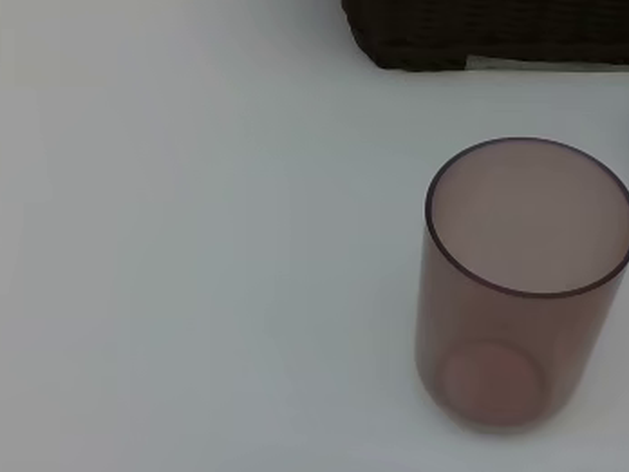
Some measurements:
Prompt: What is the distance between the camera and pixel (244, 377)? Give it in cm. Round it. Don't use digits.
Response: Forty-two centimetres.

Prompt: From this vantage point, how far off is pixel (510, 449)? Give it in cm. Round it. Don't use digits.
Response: Forty centimetres.

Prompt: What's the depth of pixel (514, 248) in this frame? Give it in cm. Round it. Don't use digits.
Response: Thirty-seven centimetres.

